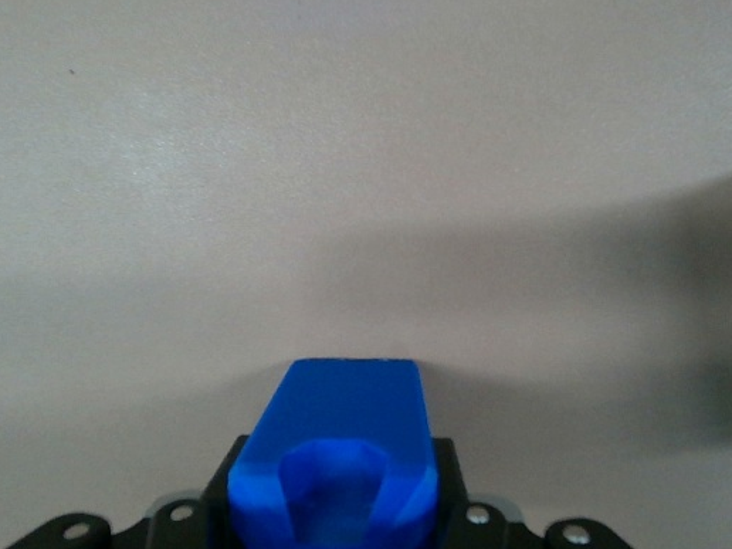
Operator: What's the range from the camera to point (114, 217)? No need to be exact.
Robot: Close to 194 mm.
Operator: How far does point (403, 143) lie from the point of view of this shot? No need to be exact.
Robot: Depth: 184 mm.
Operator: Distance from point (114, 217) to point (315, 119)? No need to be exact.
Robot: It comes to 79 mm.
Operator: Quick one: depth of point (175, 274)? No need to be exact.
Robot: Maybe 195 mm.
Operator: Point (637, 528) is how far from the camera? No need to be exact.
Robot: Its depth is about 195 mm.
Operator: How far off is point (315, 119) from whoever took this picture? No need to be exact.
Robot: 185 mm.
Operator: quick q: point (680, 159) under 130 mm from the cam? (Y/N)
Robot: N
